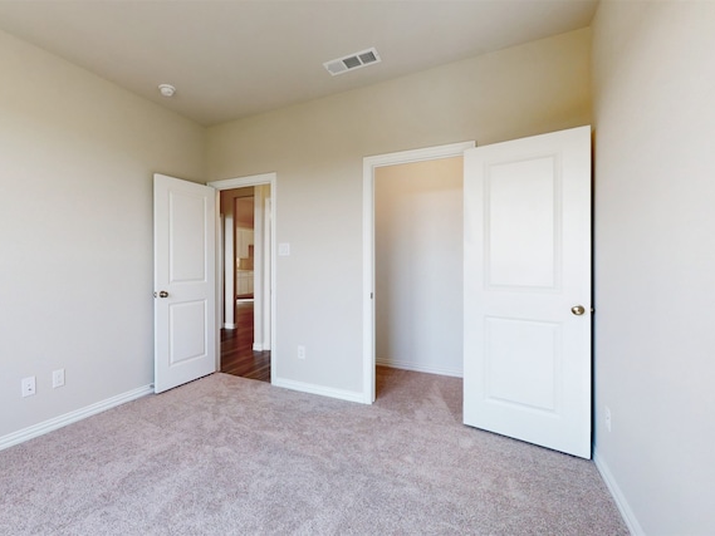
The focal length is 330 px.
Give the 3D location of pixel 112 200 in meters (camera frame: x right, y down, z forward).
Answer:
(-2.04, -0.56, 2.64)

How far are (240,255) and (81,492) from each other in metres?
8.32

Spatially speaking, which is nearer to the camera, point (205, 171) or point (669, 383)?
point (669, 383)

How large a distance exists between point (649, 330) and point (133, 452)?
2.77 metres

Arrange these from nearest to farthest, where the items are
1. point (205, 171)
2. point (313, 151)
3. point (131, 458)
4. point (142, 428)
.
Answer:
point (131, 458) → point (142, 428) → point (313, 151) → point (205, 171)

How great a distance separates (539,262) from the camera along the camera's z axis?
6.78 ft

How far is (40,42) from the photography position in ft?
7.01

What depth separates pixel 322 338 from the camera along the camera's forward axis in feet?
9.68

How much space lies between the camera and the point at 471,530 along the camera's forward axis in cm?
144

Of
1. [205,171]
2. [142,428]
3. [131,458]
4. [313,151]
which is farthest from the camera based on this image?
[205,171]

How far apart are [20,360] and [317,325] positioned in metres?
2.07

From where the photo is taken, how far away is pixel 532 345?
2.10m

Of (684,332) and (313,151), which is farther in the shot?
(313,151)

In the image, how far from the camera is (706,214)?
0.97m

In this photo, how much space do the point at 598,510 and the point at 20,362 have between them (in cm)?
346

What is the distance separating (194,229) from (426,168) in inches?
99.0

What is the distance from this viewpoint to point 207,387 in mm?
3071

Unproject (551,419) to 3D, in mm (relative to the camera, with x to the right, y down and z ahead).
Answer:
(1188, 939, 2047)

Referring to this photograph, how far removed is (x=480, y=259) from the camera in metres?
2.25

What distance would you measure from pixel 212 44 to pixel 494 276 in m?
2.48

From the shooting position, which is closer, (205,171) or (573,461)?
(573,461)

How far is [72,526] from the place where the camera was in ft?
4.62

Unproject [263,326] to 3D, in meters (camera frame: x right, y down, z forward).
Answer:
(-1.31, 0.81, 4.44)
